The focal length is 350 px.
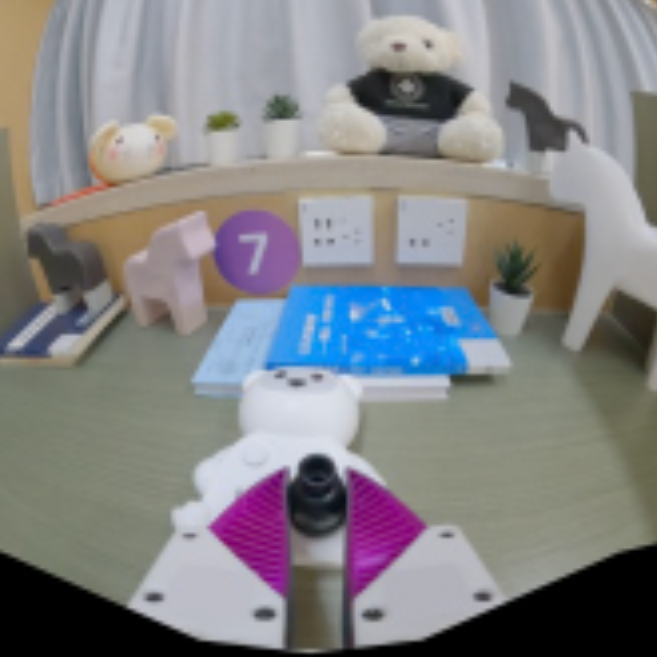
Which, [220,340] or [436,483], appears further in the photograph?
[220,340]

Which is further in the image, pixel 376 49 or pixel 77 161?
pixel 77 161

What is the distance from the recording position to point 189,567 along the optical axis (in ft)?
0.236

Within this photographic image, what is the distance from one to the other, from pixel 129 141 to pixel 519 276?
58.3 cm

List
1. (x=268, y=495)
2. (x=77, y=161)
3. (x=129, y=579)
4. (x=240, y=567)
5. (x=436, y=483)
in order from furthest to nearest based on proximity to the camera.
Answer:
(x=77, y=161), (x=436, y=483), (x=129, y=579), (x=268, y=495), (x=240, y=567)

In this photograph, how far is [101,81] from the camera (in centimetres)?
53.5

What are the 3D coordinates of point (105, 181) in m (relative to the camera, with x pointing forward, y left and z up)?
(0.461, 0.373, 0.254)

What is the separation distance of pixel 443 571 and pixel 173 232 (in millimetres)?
374

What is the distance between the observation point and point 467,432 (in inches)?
10.71

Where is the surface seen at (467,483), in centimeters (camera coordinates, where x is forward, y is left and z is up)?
(22.7, -10.5, -11.4)

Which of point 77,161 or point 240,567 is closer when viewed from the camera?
point 240,567

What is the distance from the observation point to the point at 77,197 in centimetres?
53.7

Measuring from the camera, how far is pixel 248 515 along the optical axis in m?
0.104

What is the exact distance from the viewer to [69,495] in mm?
204

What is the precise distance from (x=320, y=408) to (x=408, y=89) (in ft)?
1.394

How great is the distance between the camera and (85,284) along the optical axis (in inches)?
15.48

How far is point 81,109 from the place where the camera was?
66.3 centimetres

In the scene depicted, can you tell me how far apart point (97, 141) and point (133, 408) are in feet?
1.394

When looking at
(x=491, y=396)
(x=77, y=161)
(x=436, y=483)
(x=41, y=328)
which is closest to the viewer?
(x=436, y=483)

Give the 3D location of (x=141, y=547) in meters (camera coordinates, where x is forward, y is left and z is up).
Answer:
(0.179, 0.128, -0.152)

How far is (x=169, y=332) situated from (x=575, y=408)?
0.491m

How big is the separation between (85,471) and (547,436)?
16.15 inches

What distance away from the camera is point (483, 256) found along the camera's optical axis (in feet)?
1.371
